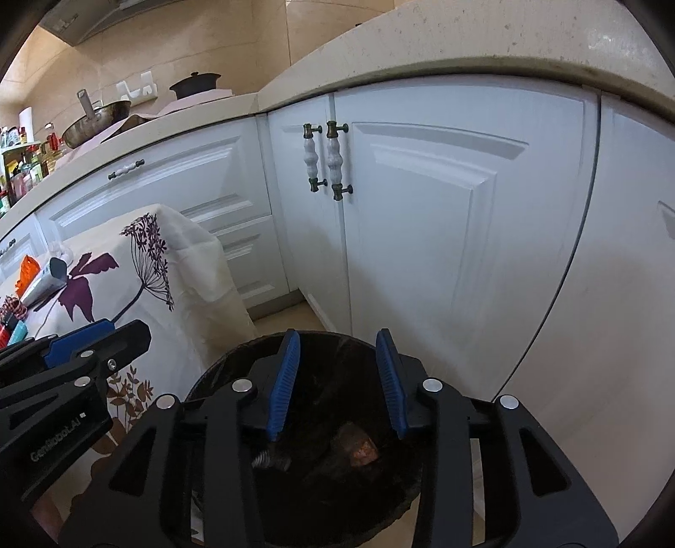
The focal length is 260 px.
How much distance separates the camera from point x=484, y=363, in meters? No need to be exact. Close to 0.24 m.
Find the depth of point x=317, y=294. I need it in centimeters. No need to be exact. I'd estimate 75 cm.
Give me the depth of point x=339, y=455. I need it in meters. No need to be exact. 0.30 m, roughly.
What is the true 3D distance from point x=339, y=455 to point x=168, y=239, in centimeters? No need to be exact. Around 43 cm, point to point.
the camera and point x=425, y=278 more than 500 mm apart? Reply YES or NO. NO
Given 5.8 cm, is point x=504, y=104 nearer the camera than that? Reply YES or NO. NO
